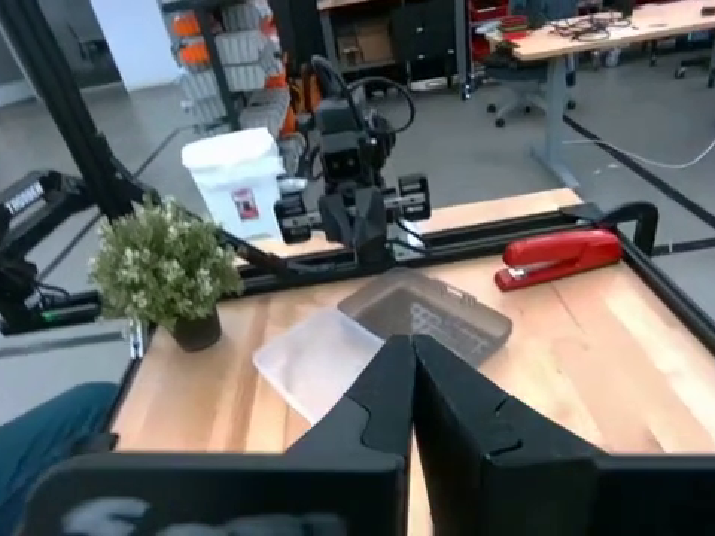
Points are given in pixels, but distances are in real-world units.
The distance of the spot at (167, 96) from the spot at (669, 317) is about 5.66 meters.
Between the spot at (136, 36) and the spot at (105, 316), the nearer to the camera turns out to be the spot at (105, 316).
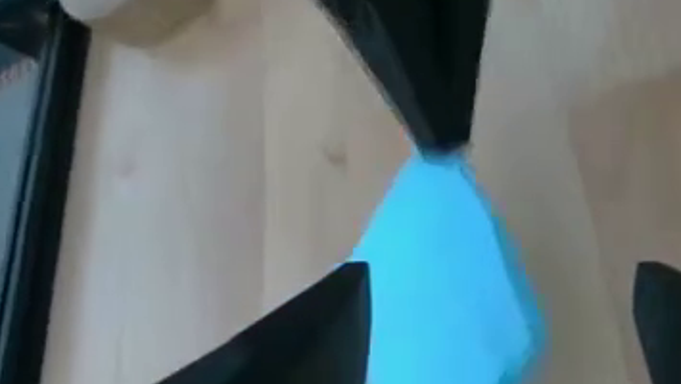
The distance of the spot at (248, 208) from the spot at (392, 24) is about 0.16 meters.
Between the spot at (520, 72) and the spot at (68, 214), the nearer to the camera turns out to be the spot at (520, 72).
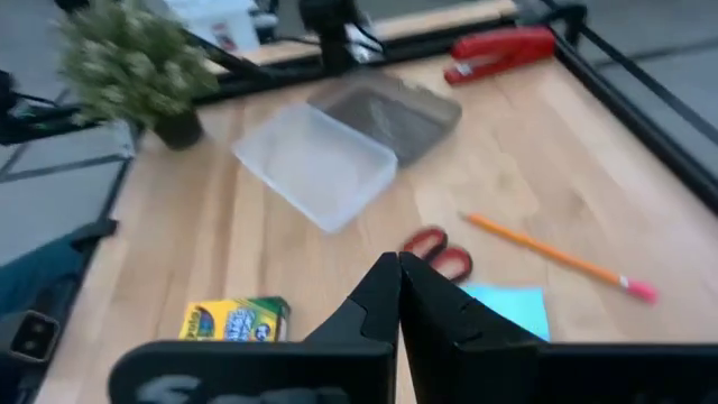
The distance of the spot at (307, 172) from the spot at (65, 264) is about 0.33 meters.
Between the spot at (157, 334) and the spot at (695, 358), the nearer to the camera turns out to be the spot at (695, 358).
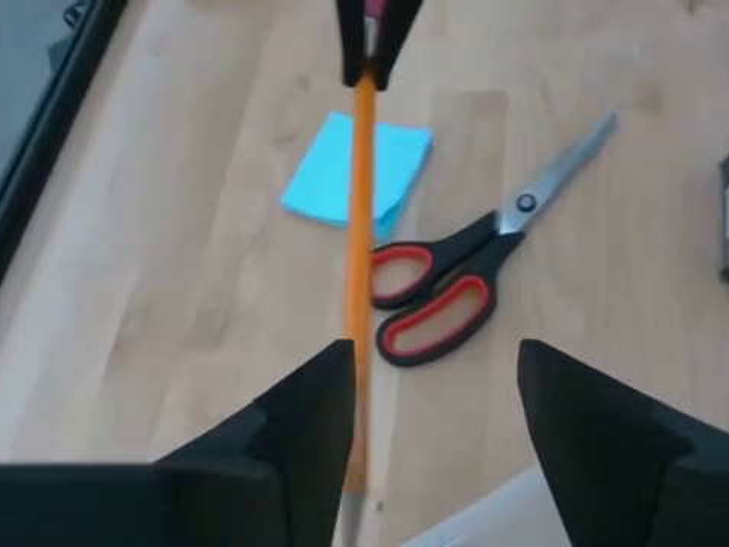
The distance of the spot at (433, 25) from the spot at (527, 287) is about 0.21 meters.
